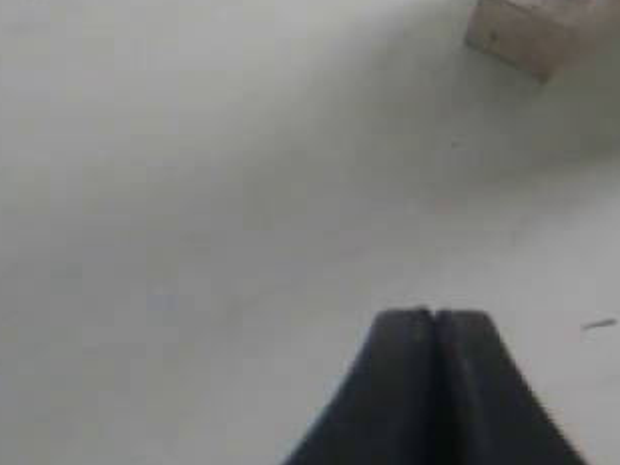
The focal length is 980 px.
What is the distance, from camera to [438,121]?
1.264 ft

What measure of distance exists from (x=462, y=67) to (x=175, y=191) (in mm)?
124

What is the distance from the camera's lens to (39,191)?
37.0 centimetres

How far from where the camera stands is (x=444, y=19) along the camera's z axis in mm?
401

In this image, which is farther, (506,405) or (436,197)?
(436,197)

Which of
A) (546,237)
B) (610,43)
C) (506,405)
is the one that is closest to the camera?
(506,405)

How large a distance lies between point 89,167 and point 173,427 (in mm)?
99

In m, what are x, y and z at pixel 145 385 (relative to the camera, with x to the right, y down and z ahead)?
(-0.054, 0.050, 0.348)

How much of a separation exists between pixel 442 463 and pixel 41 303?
0.276m

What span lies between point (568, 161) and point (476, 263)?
0.191 feet

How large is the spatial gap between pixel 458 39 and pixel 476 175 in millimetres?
61

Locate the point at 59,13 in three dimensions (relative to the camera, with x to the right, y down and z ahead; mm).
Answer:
(-97, -86, 395)

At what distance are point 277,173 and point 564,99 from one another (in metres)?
0.120

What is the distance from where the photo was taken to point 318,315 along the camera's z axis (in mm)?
358

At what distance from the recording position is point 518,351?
0.355m

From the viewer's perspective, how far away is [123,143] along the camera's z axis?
14.85 inches

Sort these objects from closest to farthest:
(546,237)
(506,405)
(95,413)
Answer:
(506,405), (95,413), (546,237)

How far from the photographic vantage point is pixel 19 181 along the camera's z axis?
0.371 meters

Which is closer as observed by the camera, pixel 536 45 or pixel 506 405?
pixel 506 405

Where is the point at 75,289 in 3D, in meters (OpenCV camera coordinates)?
(-0.080, 0.019, 0.358)

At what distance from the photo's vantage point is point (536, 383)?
35.2 centimetres

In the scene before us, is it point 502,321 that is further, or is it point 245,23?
point 245,23

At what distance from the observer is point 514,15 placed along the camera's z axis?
0.364 metres
